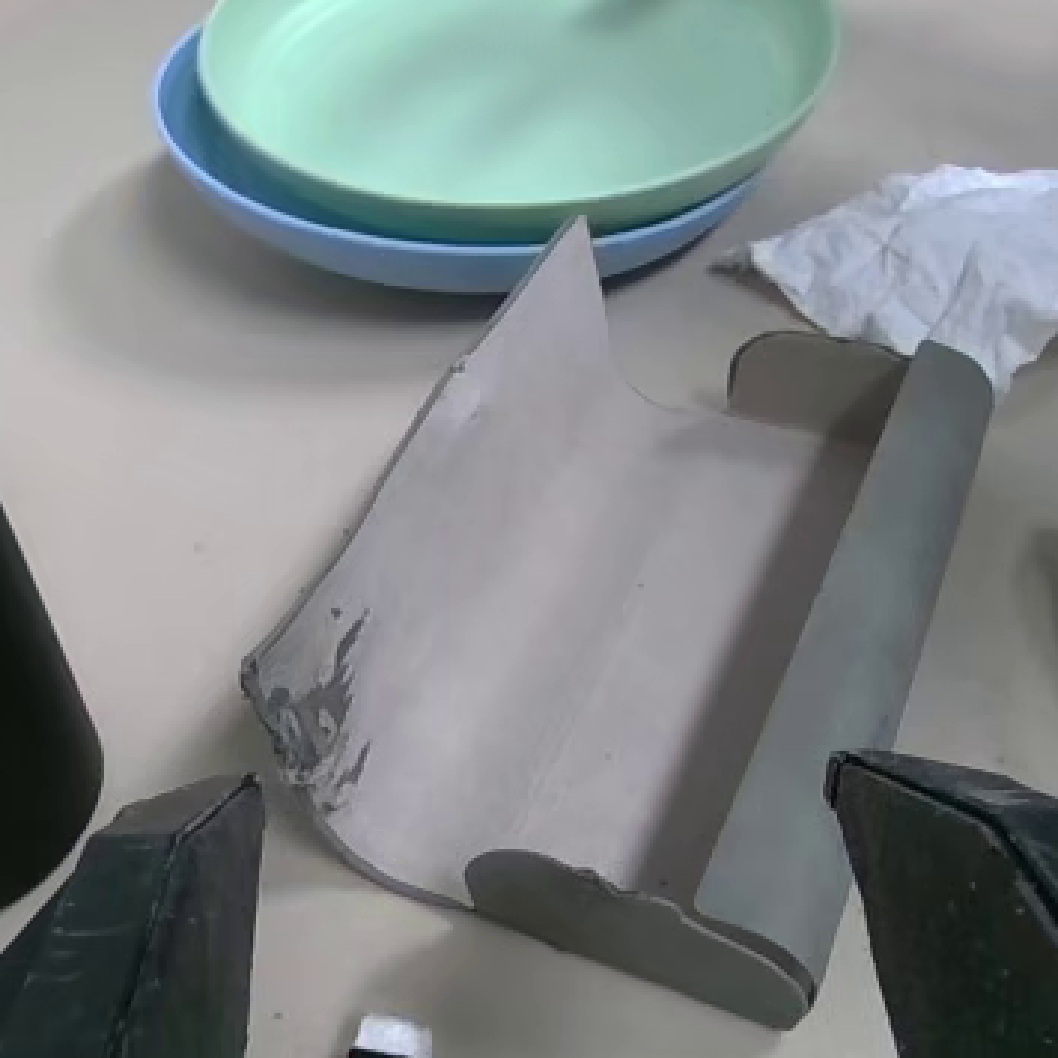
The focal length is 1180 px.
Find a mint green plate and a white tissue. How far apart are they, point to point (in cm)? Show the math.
Mint green plate: pixel (436, 93), depth ≈ 39.9 cm
White tissue: pixel (979, 263), depth ≈ 31.8 cm
Offset across the image ≈ 17.2 cm
Depth offset = 39.9 - 31.8 = 8.1 cm
Distance = √(offset across the image² + depth offset²) = √(17.2² + 8.1²) = 19.0 cm
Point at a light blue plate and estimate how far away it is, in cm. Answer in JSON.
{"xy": [210, 159], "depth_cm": 34.2}
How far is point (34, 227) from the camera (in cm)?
39.1
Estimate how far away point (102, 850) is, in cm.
7.9
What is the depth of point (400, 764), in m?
0.235
